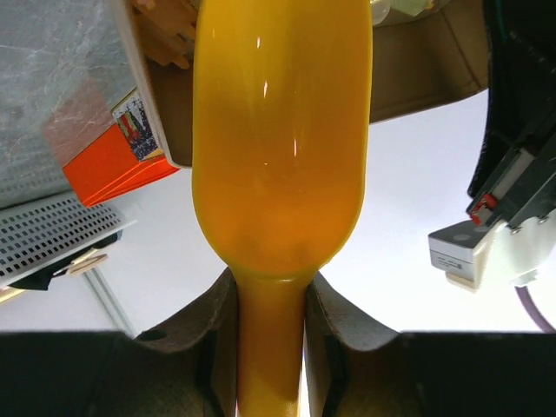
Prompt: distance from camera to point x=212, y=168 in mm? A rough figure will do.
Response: 95 millimeters.

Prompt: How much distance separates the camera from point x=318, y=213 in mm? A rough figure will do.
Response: Roughly 99 millimeters.

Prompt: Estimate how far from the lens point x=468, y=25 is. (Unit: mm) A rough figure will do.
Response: Depth: 184 millimeters.

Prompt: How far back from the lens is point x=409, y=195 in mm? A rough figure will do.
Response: The depth is 615 millimeters.

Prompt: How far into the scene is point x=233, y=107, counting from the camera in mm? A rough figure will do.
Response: 90 millimeters.

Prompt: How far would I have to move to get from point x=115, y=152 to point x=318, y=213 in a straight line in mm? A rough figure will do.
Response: Straight line: 362 millimeters.

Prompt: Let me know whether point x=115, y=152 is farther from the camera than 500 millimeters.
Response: no

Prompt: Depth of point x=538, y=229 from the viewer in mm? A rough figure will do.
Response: About 194 millimeters.

